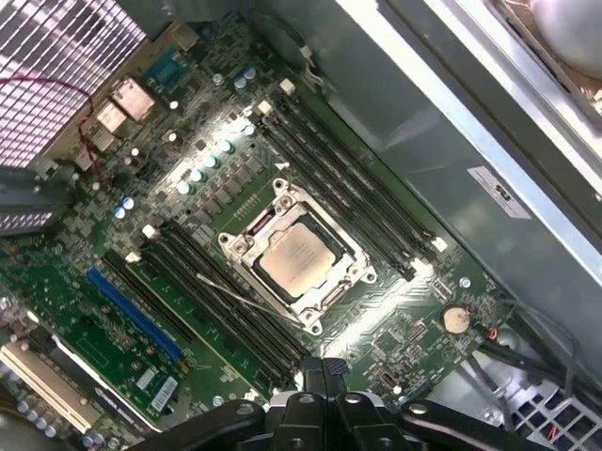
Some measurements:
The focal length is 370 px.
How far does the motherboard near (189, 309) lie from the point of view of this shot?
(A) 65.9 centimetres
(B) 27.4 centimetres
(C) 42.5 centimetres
(B)
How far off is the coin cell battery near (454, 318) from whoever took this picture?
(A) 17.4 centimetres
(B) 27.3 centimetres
(B)
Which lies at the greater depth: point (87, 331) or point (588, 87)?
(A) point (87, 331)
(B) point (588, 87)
(B)
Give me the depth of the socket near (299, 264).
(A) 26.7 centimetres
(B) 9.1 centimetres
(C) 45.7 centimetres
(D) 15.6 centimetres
(A)
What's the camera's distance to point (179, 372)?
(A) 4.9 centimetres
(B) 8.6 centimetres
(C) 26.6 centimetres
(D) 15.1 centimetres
(C)
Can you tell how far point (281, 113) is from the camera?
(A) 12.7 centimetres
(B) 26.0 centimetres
(B)
